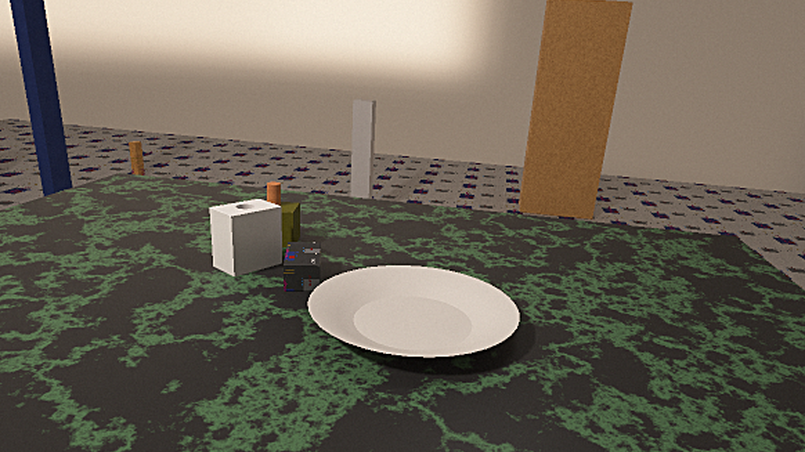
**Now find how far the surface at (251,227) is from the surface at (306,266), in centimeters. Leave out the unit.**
9

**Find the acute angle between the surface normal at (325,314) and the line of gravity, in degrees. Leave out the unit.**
27

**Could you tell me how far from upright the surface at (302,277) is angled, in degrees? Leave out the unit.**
0

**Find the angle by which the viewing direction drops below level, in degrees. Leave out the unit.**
17

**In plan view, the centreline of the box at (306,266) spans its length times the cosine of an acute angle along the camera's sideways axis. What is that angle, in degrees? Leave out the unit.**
83

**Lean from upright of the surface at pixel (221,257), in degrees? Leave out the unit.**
0

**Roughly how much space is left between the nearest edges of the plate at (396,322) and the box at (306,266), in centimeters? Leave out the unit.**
2

